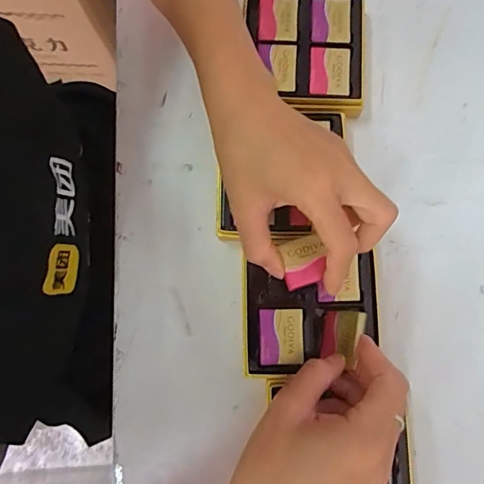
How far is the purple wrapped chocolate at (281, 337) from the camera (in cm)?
33.0
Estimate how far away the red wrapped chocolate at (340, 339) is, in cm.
31.5
